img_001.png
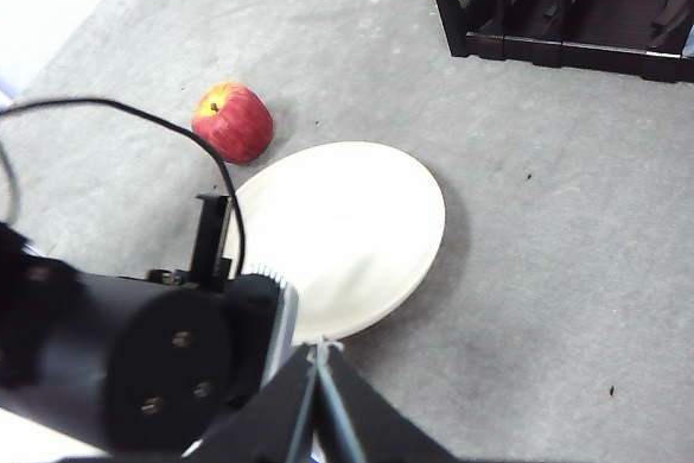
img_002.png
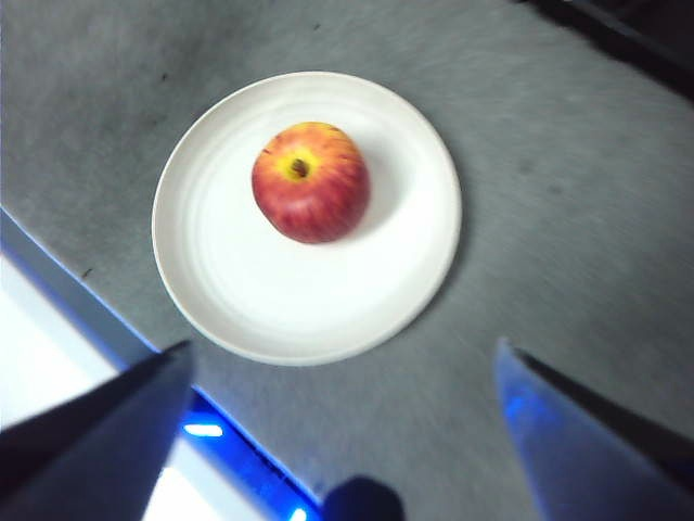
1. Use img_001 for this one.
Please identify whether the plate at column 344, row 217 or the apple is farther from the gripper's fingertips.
the apple
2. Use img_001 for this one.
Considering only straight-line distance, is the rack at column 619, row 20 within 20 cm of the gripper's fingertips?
nope
